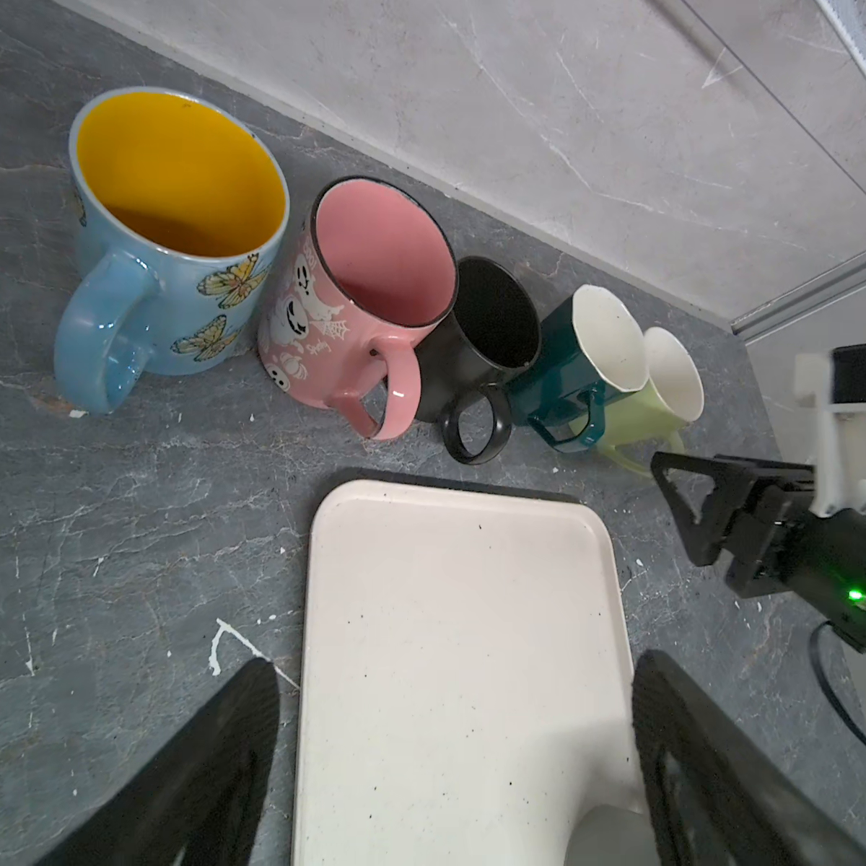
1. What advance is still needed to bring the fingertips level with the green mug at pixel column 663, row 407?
About 288 mm
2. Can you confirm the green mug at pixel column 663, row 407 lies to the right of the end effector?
Yes
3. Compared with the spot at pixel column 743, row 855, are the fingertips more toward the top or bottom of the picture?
Top
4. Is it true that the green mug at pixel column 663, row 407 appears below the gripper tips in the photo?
No
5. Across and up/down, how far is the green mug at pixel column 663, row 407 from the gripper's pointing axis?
Right 170 mm and down 86 mm
